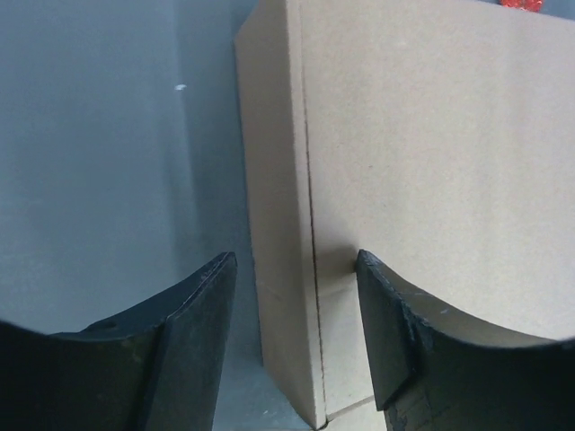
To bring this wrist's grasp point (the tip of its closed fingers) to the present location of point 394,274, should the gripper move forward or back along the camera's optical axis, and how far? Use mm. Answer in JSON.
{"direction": "back", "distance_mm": 33}

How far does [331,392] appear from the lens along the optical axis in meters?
0.15

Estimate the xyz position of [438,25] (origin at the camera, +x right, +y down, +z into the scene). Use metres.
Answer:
(0.065, -0.084, 0.153)

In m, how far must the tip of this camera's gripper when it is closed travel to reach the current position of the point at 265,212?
0.03

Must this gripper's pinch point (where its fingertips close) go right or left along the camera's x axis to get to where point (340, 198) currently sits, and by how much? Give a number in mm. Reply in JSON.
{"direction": "right", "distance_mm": 18}

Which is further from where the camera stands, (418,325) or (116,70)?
(116,70)

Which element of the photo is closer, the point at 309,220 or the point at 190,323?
the point at 190,323

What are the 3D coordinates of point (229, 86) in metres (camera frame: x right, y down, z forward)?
(-0.032, -0.066, 0.178)

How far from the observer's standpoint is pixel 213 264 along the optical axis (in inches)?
5.11

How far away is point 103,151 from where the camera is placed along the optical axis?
0.15 m

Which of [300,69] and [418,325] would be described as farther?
[300,69]

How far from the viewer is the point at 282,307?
6.41 inches

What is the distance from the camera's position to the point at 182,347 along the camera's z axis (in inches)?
3.09

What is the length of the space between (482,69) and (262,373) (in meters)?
0.20

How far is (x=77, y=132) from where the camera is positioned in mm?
150

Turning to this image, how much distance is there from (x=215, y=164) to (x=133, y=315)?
0.11 metres

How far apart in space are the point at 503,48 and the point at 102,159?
0.20 meters

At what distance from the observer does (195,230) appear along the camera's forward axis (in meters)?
0.18

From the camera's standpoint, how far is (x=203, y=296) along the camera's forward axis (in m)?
0.10

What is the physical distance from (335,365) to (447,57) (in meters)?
0.14

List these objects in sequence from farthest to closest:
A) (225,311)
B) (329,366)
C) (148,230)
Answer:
(148,230)
(329,366)
(225,311)

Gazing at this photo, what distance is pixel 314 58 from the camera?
0.13 m

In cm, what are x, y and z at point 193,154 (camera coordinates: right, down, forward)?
(-4.9, -3.0, 17.3)

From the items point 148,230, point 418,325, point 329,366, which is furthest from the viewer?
point 148,230

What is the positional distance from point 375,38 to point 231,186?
96 mm

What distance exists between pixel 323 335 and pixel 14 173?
143mm

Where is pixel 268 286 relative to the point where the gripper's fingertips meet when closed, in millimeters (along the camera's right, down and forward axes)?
(-13, 16, 27)
